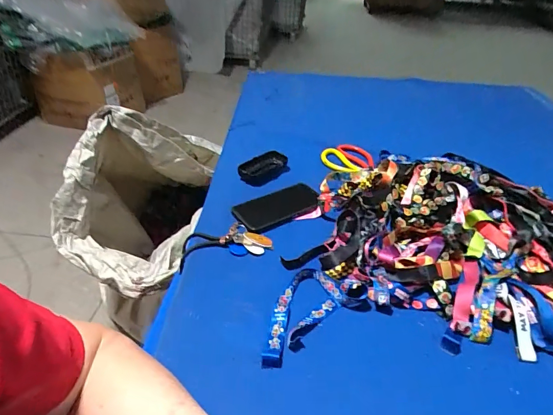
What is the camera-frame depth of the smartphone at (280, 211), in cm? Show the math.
Edge pixels: (238, 222), (317, 193)
Physical size across the view ≈ 15.3 cm
Apparent size = √((317 - 238)² + (222 - 193)²) = 84 px
Focal length ≈ 380 px
Distance = focal length × physical size / apparent size = 380 × 15.3 / 84 = 69.2 cm
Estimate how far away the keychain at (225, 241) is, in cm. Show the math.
Edge pixels: (179, 265), (272, 241)
Physical size across the view ≈ 15.1 cm
Apparent size = √((272 - 179)² + (265 - 241)²) = 96 px
Distance = focal length × physical size / apparent size = 380 × 15.1 / 96 = 59.8 cm
